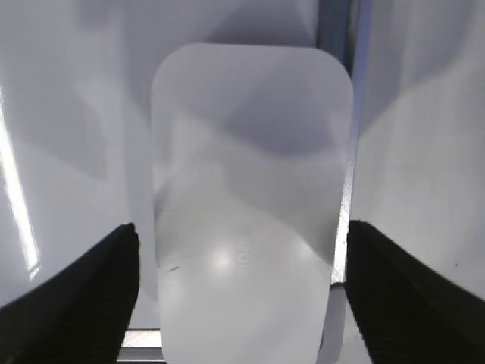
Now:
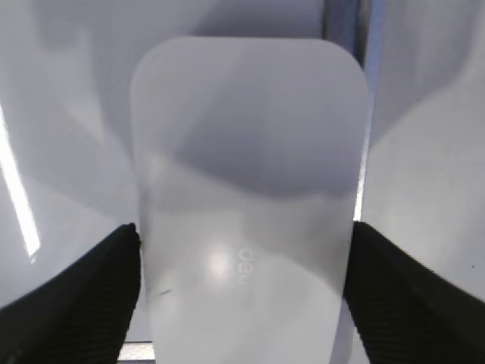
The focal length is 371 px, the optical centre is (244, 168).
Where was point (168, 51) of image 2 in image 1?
[188, 51]
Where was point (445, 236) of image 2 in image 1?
[428, 231]
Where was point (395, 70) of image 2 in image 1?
[380, 78]
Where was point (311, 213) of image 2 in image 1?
[303, 193]
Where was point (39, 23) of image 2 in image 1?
[75, 28]
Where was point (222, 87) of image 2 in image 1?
[231, 82]
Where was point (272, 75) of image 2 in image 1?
[273, 73]
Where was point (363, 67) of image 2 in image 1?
[352, 74]
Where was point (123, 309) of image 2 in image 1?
on the gripper
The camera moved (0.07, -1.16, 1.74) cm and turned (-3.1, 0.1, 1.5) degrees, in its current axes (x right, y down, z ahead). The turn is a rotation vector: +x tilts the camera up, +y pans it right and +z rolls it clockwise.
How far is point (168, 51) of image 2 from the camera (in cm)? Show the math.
Match in image 1: (188, 51)
Lens distortion: small
Corrected for the turn = (188, 51) rotated by (3.1, -0.1, -1.5) degrees = (183, 30)
Shift in y = 30 - 51 = -21 px
Pixels from centre = 30 - 168 = -138 px
Depth = (focal length * move down - pixels from centre * move ahead) / shift = (371 * (-1.16) - (-138) * 1.74) / (-21) = (-430.36 - (-240.12)) / (-21) = -190.24 / (-21) = 9.1 cm
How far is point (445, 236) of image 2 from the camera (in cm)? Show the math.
Match in image 1: (428, 231)
Lens distortion: small
Corrected for the turn = (428, 231) rotated by (3.1, -0.1, -1.5) degrees = (427, 206)
Shift in y = 206 - 236 = -30 px
Pixels from centre = 206 - 168 = 38 px
Depth = (focal length * move down - pixels from centre * move ahead) / shift = (371 * (-1.16) - 38 * 1.74) / (-30) = (-430.36 - 66.12) / (-30) = -496.48 / (-30) = 16.5 cm
